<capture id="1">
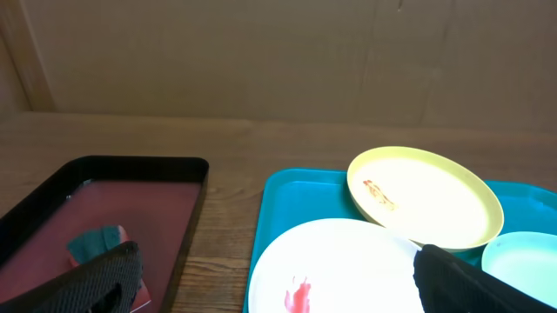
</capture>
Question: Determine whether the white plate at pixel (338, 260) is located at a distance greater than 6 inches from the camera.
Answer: Yes.

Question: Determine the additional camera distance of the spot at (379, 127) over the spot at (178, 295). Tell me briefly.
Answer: 13.7 inches farther.

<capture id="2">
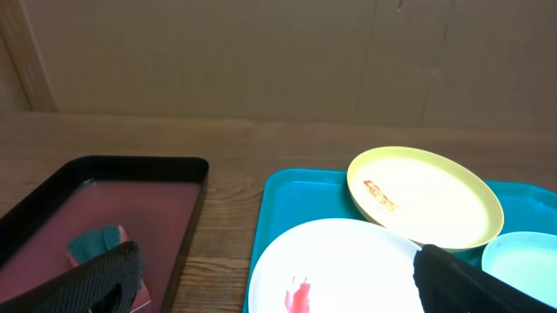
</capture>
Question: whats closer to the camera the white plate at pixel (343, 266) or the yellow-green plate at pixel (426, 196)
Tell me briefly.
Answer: Looks like the white plate.

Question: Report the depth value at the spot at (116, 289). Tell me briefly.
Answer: 3.2 inches.

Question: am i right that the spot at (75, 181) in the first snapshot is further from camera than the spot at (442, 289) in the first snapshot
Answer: Yes.

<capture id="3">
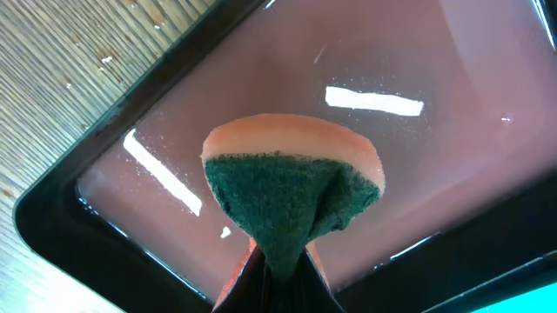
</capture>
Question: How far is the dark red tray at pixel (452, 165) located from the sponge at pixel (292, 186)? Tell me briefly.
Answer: It's about 5.2 inches.

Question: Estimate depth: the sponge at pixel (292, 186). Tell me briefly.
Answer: The depth is 2.8 inches.

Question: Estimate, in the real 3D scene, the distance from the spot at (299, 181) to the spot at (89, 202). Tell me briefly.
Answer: approx 6.3 inches

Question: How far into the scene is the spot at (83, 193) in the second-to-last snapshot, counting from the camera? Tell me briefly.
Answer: Around 14.6 inches.

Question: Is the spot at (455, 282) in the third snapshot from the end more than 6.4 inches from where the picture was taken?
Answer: No.

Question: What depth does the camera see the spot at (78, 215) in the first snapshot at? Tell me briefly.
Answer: Looks like 13.3 inches.

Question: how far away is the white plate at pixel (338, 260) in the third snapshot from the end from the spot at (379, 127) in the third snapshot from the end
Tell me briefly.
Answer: I'd say 15.5 inches.

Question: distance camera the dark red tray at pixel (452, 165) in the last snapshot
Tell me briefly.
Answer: That's 6.4 inches.

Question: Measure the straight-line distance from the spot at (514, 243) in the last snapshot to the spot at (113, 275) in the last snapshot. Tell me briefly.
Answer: They're about 8.9 inches apart.

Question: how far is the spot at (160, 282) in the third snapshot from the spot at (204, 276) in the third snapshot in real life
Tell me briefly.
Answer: Close to 1.2 inches.

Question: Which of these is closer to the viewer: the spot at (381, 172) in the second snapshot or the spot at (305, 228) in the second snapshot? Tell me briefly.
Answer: The spot at (305, 228) in the second snapshot sits closer.

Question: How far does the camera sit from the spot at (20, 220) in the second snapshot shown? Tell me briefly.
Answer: Its depth is about 11.5 inches.

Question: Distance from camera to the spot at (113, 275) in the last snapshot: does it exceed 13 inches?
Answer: No.

